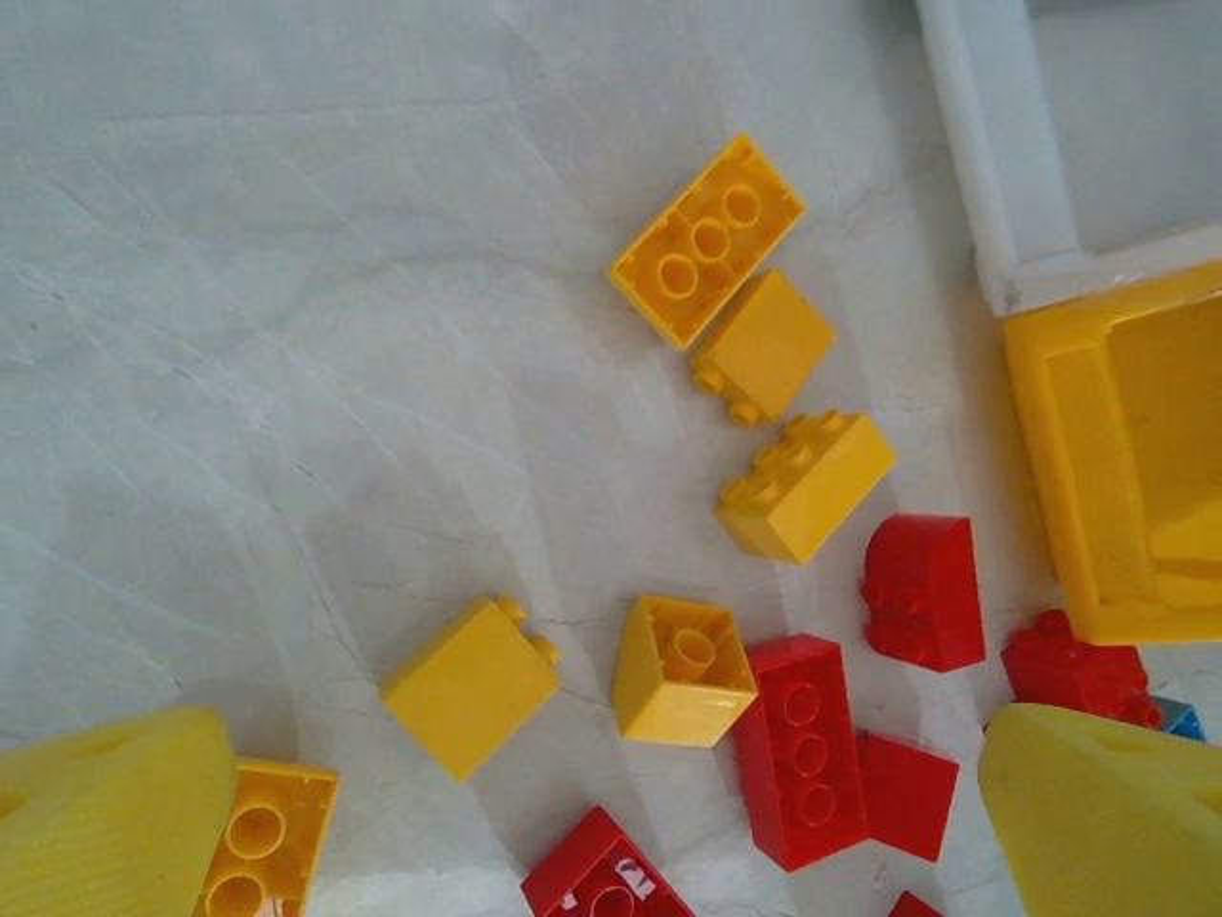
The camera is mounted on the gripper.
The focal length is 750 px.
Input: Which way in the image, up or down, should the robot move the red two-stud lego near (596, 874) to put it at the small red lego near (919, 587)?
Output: up
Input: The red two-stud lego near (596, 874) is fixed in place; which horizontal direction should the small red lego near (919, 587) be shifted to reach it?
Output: left
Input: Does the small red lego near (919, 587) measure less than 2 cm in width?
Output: no
